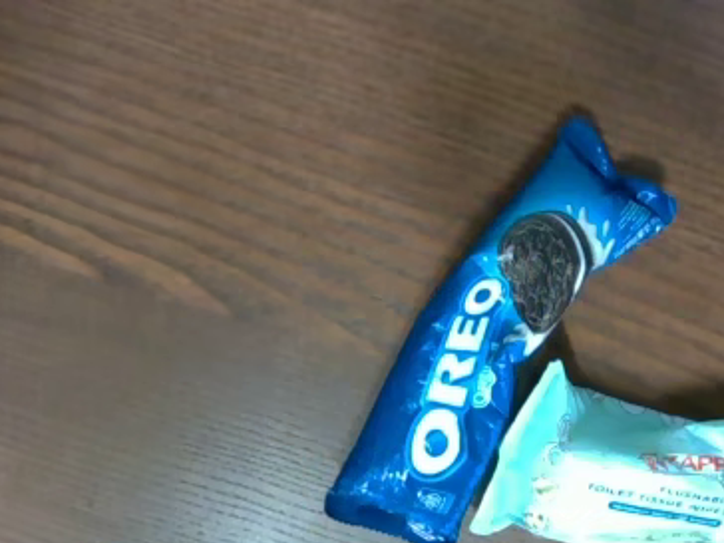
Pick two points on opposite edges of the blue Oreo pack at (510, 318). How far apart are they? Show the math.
True size ≈ 18.8 cm
Edges: (371, 528), (614, 164)
Apparent size = √((614 - 371)² + (528 - 164)²) = 438 px
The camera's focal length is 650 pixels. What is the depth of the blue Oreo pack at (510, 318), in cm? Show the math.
Distance from the camera = focal length × true size / apparent size = 650 × 18.8 / 438 = 27.9 cm
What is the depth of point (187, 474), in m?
0.29
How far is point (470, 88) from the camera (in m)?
0.29
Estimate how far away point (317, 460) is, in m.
0.30
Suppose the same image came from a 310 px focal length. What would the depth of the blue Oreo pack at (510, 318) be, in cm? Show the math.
Distance from the camera = focal length × true size / apparent size = 310 × 18.8 / 438 = 13.3 cm
